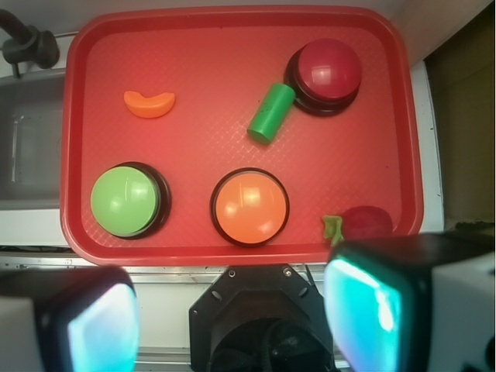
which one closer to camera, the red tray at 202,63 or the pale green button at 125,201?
The pale green button
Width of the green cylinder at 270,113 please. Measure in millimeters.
About 31 millimeters
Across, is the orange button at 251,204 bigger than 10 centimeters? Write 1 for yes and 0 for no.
0
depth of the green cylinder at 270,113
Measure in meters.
About 0.274 meters
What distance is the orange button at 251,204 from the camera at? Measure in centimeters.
About 26.1 centimeters
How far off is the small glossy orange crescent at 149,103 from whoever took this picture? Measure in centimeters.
About 29.2 centimeters
